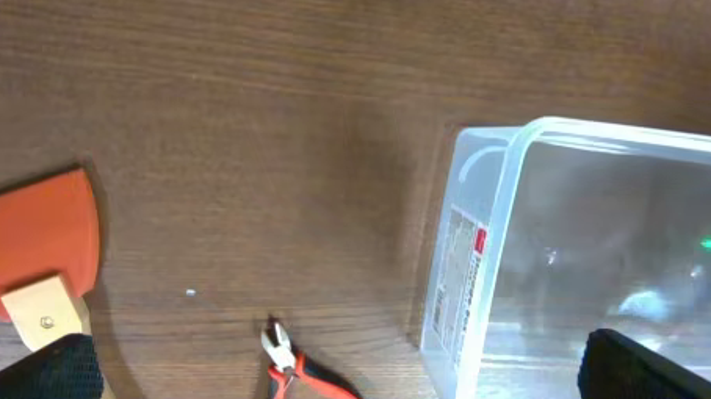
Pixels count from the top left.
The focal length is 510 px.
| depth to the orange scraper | 28.8 centimetres |
